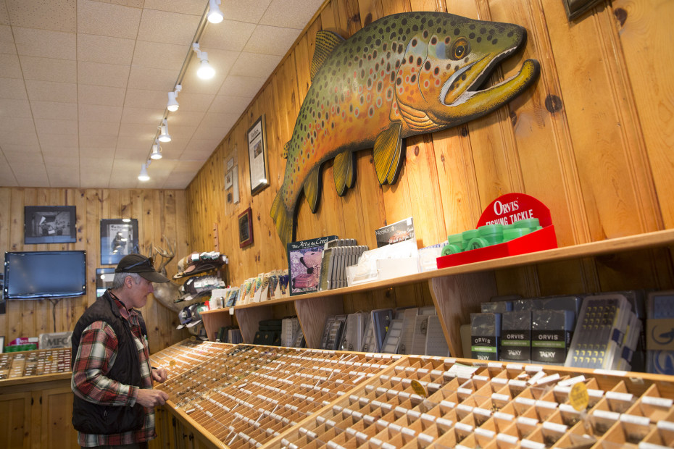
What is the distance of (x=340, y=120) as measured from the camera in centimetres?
289

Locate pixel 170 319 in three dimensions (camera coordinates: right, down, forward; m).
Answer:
(-2.49, 1.41, 7.09)

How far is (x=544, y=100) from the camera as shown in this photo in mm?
1698

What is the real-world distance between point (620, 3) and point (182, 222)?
7.02 m

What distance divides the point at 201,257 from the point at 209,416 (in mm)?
3674

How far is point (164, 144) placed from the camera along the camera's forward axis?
5734 millimetres

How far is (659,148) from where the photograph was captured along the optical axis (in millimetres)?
1369

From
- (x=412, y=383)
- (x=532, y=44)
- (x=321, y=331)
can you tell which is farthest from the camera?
(x=321, y=331)

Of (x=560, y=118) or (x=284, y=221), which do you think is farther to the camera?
(x=284, y=221)

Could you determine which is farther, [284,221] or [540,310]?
[284,221]

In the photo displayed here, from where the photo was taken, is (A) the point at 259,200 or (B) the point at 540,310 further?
(A) the point at 259,200

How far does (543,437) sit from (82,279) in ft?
22.8

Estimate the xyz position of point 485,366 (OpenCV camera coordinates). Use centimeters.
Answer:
(44, 42, 140)

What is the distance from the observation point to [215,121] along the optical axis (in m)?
5.09

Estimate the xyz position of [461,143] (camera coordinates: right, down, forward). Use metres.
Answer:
(0.55, -0.36, 2.09)

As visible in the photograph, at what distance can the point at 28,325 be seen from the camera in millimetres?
6379

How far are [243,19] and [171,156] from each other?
317 cm

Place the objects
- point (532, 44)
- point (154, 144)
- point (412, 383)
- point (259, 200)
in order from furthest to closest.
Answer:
point (154, 144)
point (259, 200)
point (532, 44)
point (412, 383)

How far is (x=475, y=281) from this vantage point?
1844mm

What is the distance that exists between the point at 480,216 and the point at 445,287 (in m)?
0.32

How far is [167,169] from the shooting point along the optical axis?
6617 millimetres

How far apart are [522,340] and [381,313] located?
95 cm

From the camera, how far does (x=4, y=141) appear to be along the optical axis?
5066mm
